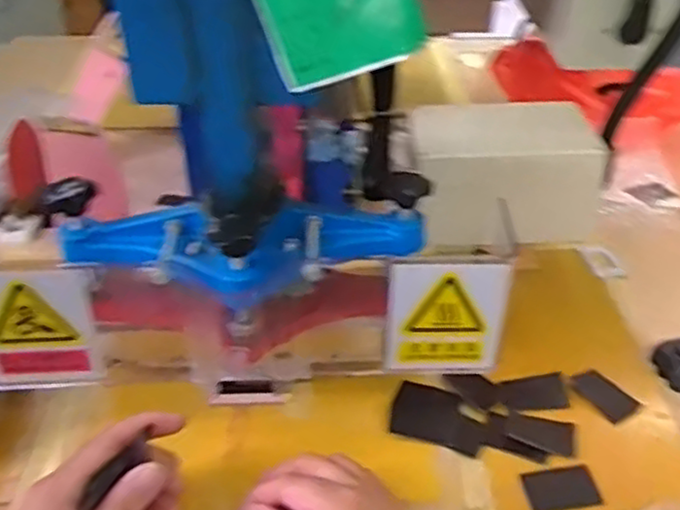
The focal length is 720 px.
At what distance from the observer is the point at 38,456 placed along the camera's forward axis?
1.857ft

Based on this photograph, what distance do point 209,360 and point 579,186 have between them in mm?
337

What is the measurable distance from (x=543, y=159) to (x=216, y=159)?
270 millimetres

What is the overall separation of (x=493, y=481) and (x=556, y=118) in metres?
0.321

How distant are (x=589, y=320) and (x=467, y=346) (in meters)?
0.182

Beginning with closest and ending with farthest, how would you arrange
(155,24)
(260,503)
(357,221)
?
(155,24) → (260,503) → (357,221)

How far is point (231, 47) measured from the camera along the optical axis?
1.506 ft

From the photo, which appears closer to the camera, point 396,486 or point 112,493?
point 112,493

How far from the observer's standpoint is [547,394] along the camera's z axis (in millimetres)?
599

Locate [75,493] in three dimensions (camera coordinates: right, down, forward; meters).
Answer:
(-0.158, 0.143, 0.445)

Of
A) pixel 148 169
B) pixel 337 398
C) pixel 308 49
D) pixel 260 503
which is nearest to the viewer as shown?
pixel 308 49

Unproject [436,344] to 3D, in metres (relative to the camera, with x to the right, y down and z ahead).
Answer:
(0.071, 0.066, 0.528)

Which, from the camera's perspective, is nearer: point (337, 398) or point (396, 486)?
point (396, 486)

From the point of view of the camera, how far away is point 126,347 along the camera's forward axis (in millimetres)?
587

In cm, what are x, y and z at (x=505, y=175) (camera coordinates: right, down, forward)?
(13.9, -6.7, 59.3)

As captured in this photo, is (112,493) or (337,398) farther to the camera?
(337,398)

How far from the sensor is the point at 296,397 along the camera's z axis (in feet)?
1.974

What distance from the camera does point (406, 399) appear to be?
1.931ft

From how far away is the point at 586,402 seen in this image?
0.593m

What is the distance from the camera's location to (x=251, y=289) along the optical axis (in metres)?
0.495

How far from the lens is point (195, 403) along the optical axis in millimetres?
592

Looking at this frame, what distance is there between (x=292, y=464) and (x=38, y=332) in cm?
19.7

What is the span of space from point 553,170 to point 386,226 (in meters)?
0.163
